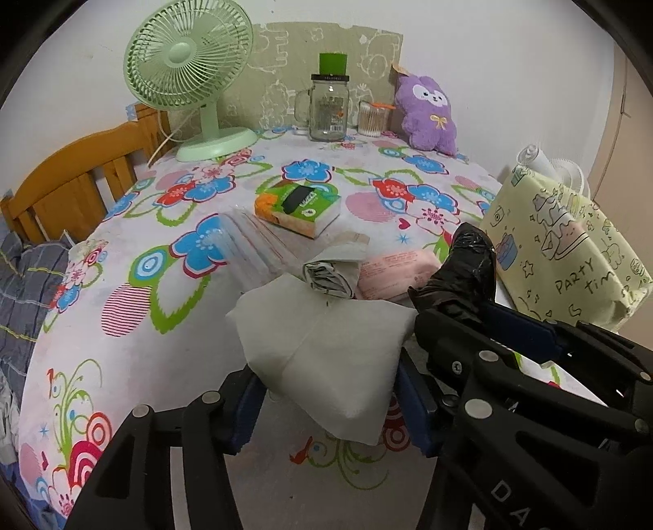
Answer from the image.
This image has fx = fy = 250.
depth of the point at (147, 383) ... 12.5 centimeters.
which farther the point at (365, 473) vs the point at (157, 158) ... The point at (157, 158).
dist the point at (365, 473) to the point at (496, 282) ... 19.9 centimeters.
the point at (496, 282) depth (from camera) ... 20.2 centimeters.
